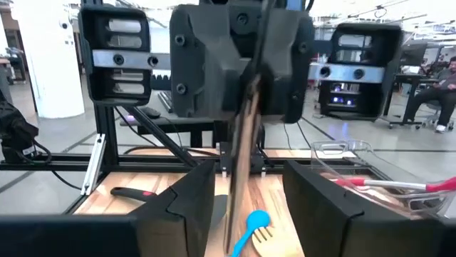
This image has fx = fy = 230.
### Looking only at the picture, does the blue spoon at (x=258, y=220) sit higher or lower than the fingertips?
Lower

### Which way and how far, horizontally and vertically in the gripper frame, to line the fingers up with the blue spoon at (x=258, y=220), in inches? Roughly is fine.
Right by 2 in; down by 10 in

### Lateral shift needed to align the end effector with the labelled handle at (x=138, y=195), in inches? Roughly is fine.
Left by 8 in

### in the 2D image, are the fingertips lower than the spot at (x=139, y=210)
No

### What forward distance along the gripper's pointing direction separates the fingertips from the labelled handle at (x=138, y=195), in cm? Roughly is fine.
About 31 cm

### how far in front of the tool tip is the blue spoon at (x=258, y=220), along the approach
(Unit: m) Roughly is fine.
About 0.26 m

